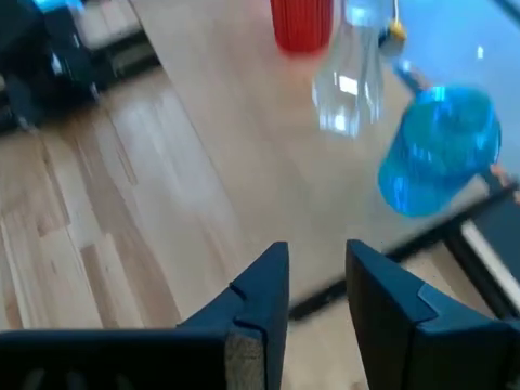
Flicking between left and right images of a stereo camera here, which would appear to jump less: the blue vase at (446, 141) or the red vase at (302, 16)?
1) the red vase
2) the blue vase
1) the red vase

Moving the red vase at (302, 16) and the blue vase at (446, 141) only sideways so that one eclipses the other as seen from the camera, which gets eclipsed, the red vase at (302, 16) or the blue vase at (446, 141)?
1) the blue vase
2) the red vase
2) the red vase

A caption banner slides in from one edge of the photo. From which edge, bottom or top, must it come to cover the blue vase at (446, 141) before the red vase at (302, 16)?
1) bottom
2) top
1) bottom

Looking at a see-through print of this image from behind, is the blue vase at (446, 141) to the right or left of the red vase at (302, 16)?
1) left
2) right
1) left

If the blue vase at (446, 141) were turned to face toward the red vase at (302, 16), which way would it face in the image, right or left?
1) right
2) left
2) left

